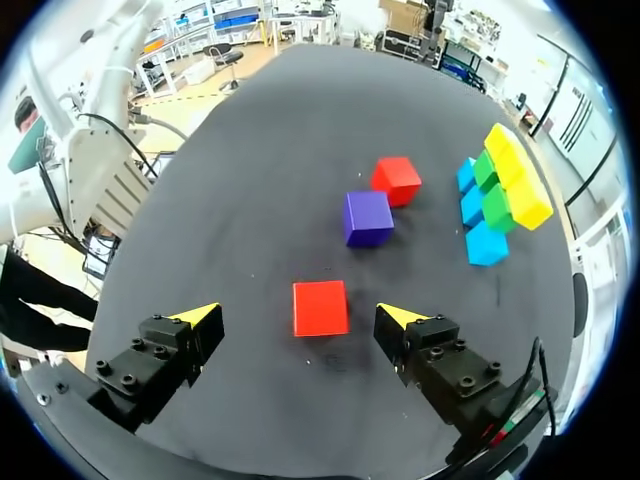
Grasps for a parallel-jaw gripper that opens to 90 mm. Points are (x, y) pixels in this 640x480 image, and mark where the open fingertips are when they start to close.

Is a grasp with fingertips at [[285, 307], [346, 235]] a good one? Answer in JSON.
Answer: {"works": false, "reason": "slips"}

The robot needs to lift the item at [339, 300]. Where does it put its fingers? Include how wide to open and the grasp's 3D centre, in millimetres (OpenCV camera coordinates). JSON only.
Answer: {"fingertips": [[279, 312], [356, 309]], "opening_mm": 50, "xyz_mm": [8, 51, 129]}

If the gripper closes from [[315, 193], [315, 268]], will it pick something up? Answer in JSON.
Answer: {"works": false, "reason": "misses"}

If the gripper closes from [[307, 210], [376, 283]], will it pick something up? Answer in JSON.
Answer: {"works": false, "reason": "slips"}

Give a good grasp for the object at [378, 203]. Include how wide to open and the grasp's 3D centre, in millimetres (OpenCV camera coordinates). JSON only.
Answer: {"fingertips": [[353, 190], [367, 267]], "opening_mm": 66, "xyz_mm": [41, -6, 156]}

